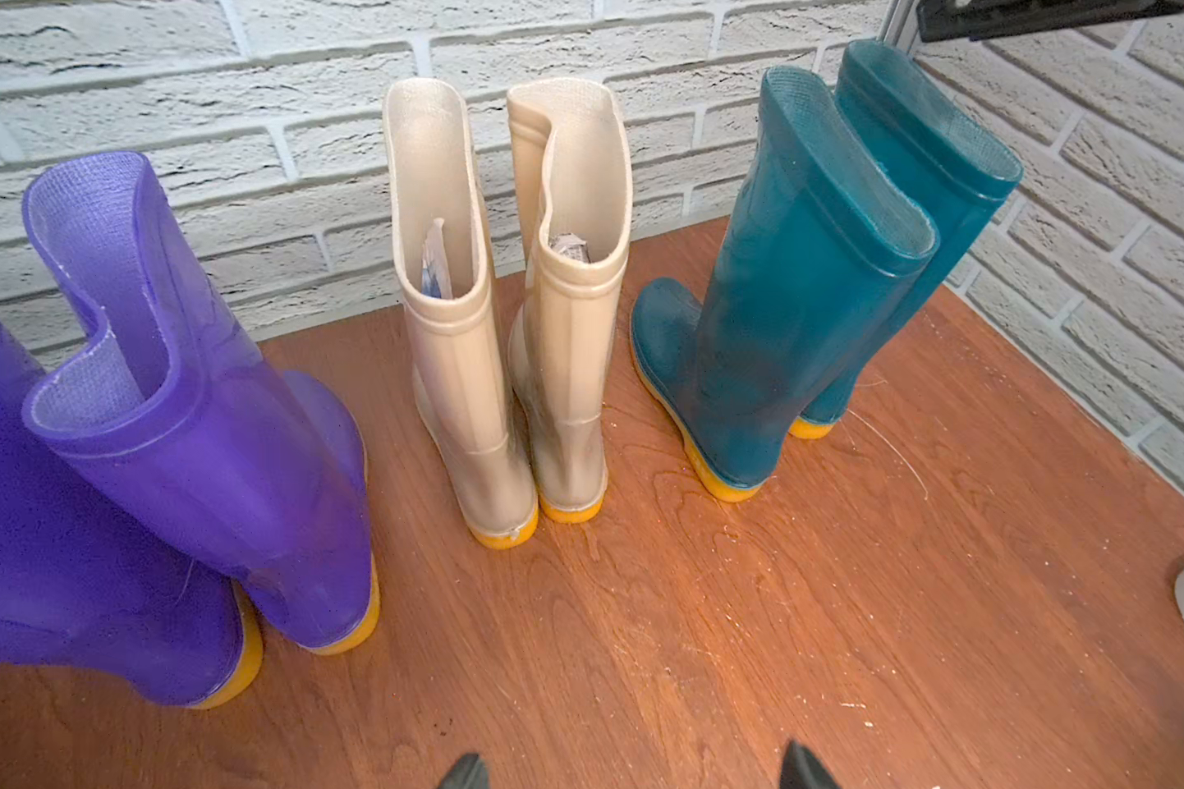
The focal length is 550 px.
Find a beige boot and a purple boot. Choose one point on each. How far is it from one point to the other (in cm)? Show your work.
Beige boot: pixel (456, 377), depth ≈ 26.2 cm
Purple boot: pixel (216, 445), depth ≈ 20.6 cm
Offset across the image ≈ 7.7 cm
Depth offset = 26.2 - 20.6 = 5.6 cm
Distance = √(offset across the image² + depth offset²) = √(7.7² + 5.6²) = 9.5 cm
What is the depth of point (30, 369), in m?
0.263
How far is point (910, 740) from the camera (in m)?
0.404
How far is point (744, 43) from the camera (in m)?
0.622
